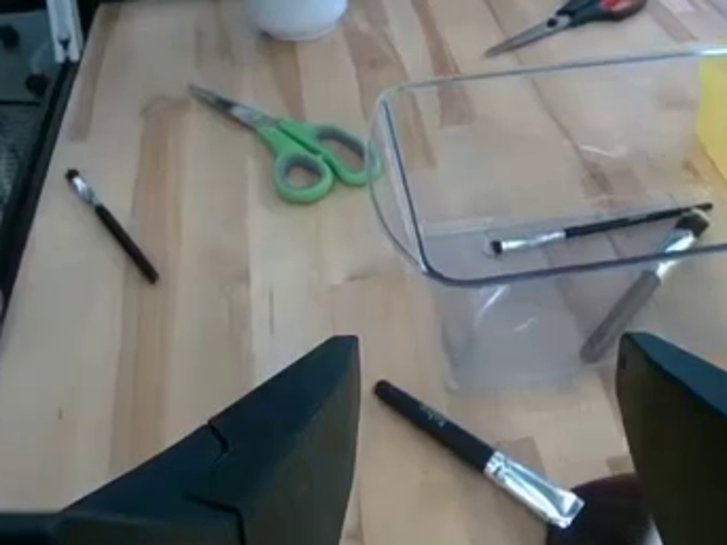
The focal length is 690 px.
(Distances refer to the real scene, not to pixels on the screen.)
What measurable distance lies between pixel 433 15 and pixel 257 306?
37.2cm

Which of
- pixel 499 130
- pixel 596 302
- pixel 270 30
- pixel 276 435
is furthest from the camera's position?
pixel 270 30

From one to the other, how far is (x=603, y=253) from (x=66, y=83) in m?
0.457

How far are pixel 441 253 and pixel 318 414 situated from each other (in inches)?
13.82

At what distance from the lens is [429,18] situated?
2.102 feet

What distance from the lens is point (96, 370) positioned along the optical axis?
1.279ft

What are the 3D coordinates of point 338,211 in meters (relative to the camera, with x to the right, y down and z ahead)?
(-0.016, -0.041, 0.463)

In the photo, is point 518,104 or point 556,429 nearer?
point 556,429

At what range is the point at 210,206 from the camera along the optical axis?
18.75 inches

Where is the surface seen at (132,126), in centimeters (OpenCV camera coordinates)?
(-17.5, -11.3, 54.9)

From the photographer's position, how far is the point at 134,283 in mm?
433

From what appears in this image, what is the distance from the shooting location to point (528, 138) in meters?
0.501

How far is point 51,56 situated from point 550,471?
55.6 cm

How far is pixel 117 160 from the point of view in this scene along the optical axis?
0.520 meters

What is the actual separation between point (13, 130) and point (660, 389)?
122.5 centimetres

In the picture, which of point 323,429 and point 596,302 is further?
point 596,302

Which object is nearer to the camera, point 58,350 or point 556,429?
point 556,429

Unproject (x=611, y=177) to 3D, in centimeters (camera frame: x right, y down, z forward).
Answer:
(17.2, -6.6, 46.4)

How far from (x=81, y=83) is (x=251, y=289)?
294 millimetres

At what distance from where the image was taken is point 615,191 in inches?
17.84

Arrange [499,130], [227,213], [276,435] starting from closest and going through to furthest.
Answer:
1. [276,435]
2. [227,213]
3. [499,130]

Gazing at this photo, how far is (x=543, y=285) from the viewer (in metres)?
0.302

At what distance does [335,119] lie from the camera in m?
0.535
